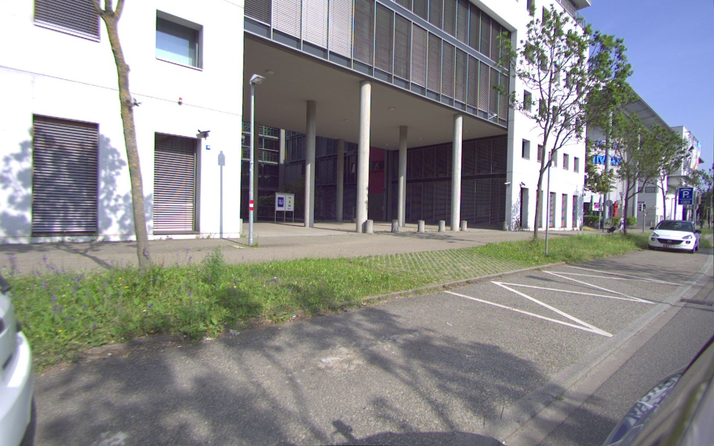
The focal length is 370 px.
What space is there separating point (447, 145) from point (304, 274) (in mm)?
27868

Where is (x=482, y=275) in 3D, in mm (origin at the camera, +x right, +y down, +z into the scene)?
(2850, 1211, 8108)

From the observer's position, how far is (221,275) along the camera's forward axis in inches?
224

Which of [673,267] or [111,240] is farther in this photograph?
[673,267]

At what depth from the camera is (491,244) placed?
518 inches

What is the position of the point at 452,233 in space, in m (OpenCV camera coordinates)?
(5.20, 0.74, 19.24)

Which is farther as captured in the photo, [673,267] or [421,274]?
[673,267]

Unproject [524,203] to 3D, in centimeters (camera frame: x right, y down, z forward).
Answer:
(1314, -112, 2808)

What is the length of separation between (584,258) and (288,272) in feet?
34.5

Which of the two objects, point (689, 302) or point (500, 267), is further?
point (500, 267)

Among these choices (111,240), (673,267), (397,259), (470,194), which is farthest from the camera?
(470,194)

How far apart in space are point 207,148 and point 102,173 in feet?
9.87

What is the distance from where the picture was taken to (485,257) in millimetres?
10771

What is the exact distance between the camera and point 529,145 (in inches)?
1096

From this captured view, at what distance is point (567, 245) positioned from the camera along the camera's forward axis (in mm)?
14780

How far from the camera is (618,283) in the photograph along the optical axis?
849 centimetres

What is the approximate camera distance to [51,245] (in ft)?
29.2

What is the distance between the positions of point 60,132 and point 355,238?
372 inches

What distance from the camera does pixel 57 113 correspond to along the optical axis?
941 cm

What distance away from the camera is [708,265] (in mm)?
12359

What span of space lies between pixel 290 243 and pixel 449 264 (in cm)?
498

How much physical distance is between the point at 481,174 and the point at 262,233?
20.7 metres

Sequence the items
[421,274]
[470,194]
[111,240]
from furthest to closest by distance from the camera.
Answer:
[470,194], [111,240], [421,274]
